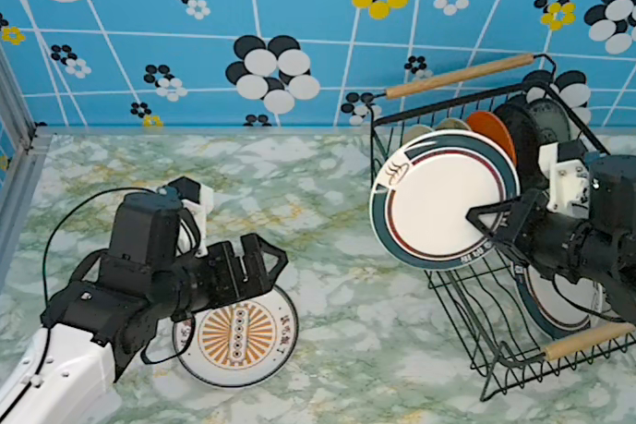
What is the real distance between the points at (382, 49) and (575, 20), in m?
0.312
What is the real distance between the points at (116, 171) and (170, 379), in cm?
40.6
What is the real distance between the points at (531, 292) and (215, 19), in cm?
64.3
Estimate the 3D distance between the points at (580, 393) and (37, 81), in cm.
98.8
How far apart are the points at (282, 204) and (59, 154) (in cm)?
41.4
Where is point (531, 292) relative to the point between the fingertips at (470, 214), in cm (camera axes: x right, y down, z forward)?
13.5, 12.0, 19.1
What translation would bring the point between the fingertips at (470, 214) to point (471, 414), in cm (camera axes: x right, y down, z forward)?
2.6, 26.9, 10.4
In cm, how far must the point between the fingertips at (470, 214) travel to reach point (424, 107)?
30.1
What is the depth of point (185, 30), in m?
1.080
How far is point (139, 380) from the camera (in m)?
0.932
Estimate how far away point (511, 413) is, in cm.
90.3
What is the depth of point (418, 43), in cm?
112.1
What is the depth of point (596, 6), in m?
1.073
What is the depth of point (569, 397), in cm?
91.5
